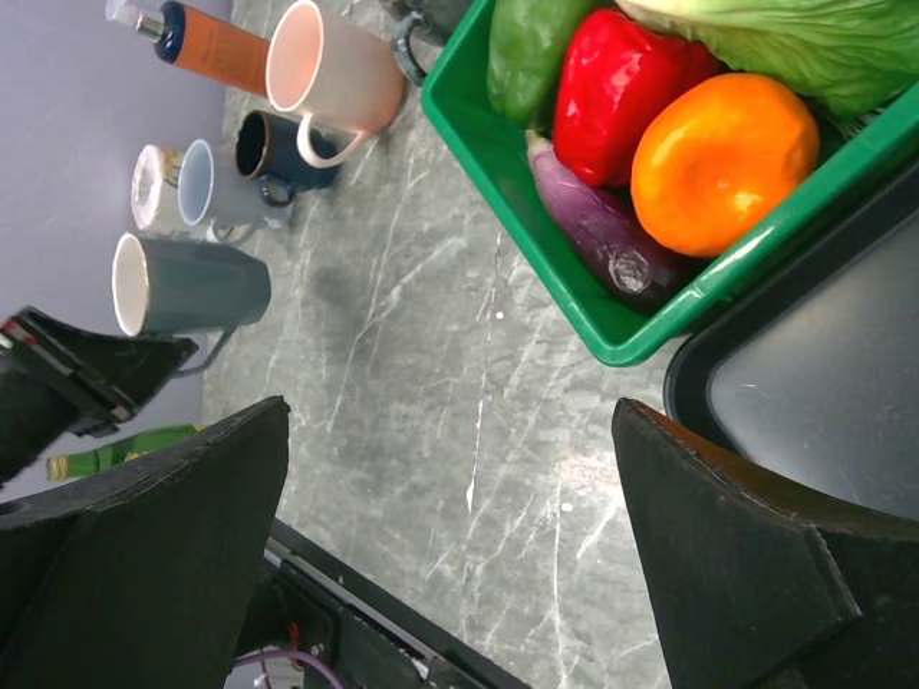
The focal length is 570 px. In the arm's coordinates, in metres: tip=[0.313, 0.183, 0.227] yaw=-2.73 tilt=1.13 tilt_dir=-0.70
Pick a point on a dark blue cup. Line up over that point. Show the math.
Dark blue cup: at (269, 158)
Spot straight below the gripper: (738, 396)
Offset right in the picture: about -0.365 m
Offset up in the picture: about 0.208 m
Picture right, in the arm's axes = (cos(yaw), sin(yaw)) = (cos(-2.73), sin(-2.73)) = (-0.916, -0.400)
Picture up, in the arm's axes = (-sin(yaw), cos(yaw)) = (0.400, -0.916)
Move = offset right * picture right + offset up * picture up = -0.365 * (-0.916, -0.400) + 0.208 * (0.400, -0.916) = (0.418, -0.045) m
New position = tip + move = (0.313, 0.183) + (0.418, -0.045) = (0.731, 0.138) m
Length of the move = sqrt(0.418^2 + (-0.045)^2) = 0.420 m
Lined up before moving (within 0.02 m)? 0.420 >= 0.02, so no
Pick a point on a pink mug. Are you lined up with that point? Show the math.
Pink mug: at (333, 75)
Spot straight below the gripper: (738, 396)
Offset right in the picture: about -0.266 m
Offset up in the picture: about 0.249 m
Picture right, in the arm's axes = (cos(yaw), sin(yaw)) = (cos(-2.73), sin(-2.73)) = (-0.916, -0.400)
Picture up, in the arm's axes = (-sin(yaw), cos(yaw)) = (0.400, -0.916)
Move = offset right * picture right + offset up * picture up = -0.266 * (-0.916, -0.400) + 0.249 * (0.400, -0.916) = (0.343, -0.122) m
New position = tip + move = (0.313, 0.183) + (0.343, -0.122) = (0.656, 0.061) m
Length of the move = sqrt(0.343^2 + (-0.122)^2) = 0.364 m
Lined up (within 0.02 m)? 0.364 >= 0.02, so no
